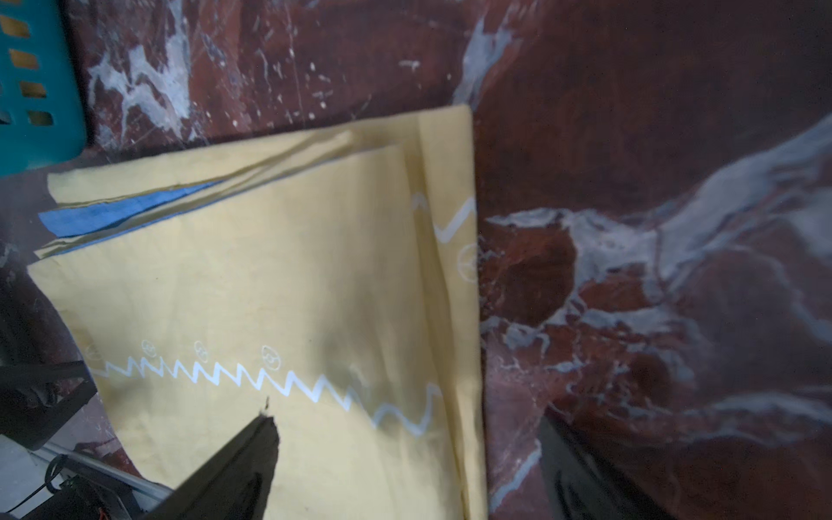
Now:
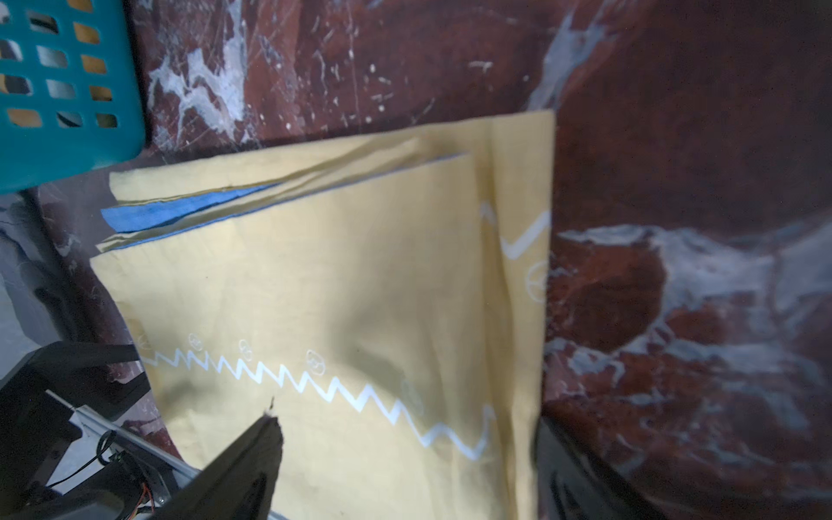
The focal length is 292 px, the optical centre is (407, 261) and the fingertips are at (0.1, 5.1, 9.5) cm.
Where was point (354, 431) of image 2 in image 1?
[312, 423]
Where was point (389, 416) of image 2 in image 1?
[343, 403]
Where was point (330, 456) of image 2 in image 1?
[291, 452]
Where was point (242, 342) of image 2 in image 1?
[197, 344]
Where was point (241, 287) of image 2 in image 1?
[192, 287]
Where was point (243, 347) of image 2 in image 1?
[198, 349]
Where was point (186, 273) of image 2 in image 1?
[135, 276]
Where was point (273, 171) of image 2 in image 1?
[220, 168]
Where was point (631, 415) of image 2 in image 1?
[558, 382]
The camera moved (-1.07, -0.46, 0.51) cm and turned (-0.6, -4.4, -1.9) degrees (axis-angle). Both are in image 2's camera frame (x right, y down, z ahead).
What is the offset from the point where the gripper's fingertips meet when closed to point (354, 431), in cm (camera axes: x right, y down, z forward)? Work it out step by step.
In image 1: (312, 423)
Lens distortion: small
Without the rotation = (312, 423) rotated by (0.6, 4.4, 1.9) degrees = (332, 413)
Shift in x = 332 - 354 = -22 px
Pixels from centre = 332 - 407 = -75 px
Depth = (focal length * move right - pixels from centre * move ahead) / shift = (292 * (-1.07) - (-75) * 0.51) / (-22) = (-312.44 - (-38.25)) / (-22) = -274.19 / (-22) = 12.5 cm
Right of the camera ~ -2.2 cm
Down from the camera ~ 6.8 cm
From the fingertips = (right, down, depth) - fingertips = (-2.2, 6.8, 12.5) - (0.1, 5.1, 9.5) = (-2.3, 1.7, 3.0) cm
Would the fingertips close on that exact spot? no
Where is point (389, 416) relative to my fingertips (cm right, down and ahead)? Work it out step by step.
In image 1: (343, 403)
Lens distortion: small
Without the rotation = (343, 403) rotated by (0.6, 4.4, 1.9) degrees = (362, 395)
Shift in x = 362 - 389 = -27 px
Pixels from centre = 362 - 407 = -45 px
Depth = (focal length * move right - pixels from centre * move ahead) / shift = (292 * (-1.07) - (-45) * 0.51) / (-27) = (-312.44 - (-22.95)) / (-27) = -289.49 / (-27) = 10.7 cm
Right of the camera ~ -0.6 cm
Down from the camera ~ 5.3 cm
From the fingertips = (right, down, depth) - fingertips = (-0.6, 5.3, 10.7) - (0.1, 5.1, 9.5) = (-0.7, 0.2, 1.2) cm
Would the fingertips close on that exact spot? maybe
